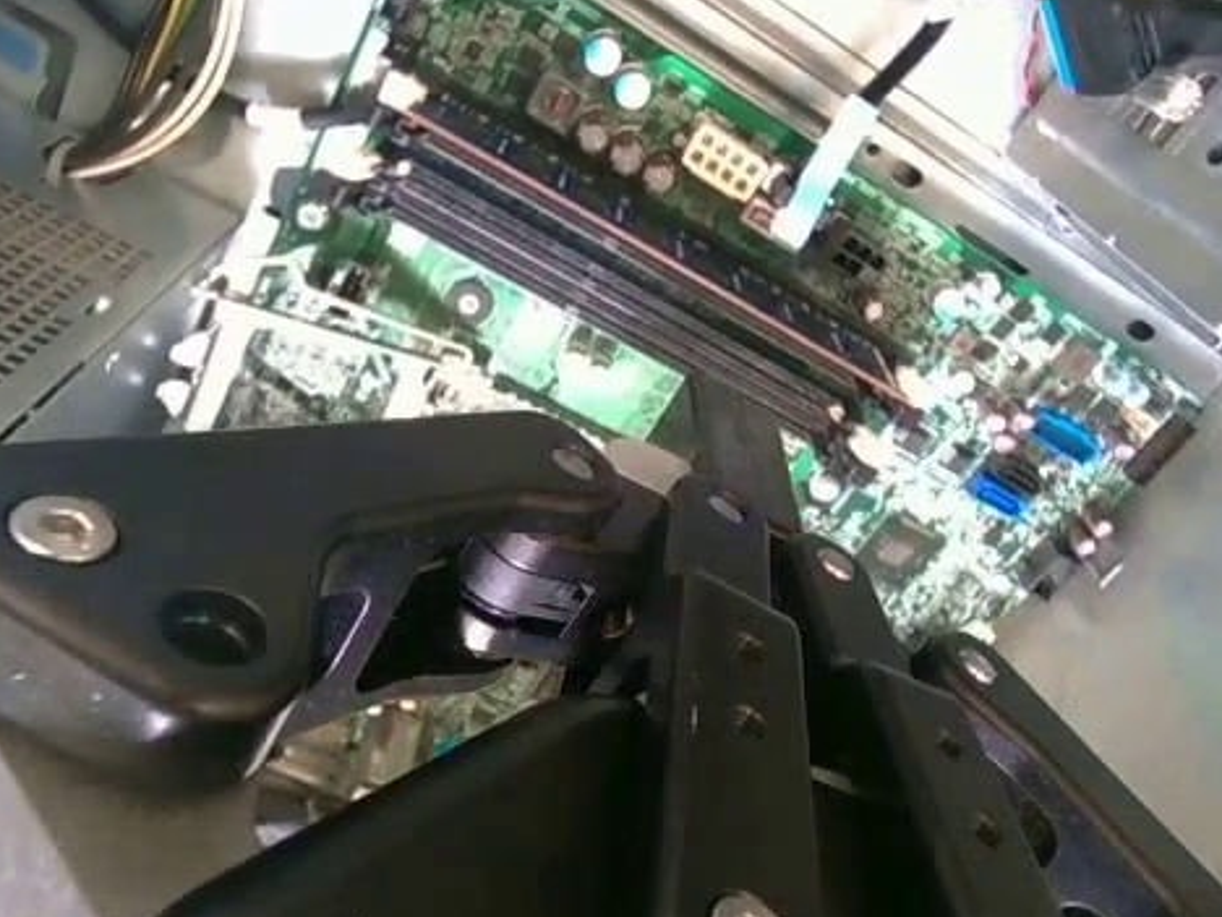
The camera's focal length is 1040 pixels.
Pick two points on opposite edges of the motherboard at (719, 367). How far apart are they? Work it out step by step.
Real size ≈ 24.4 cm
Endpoints: (311, 159), (1116, 570)
Size in pixels = √((1116 − 311)² + (570 − 159)²) = 904 px
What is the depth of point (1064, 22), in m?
0.21
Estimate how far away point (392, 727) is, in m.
0.34
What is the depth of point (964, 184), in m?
0.27
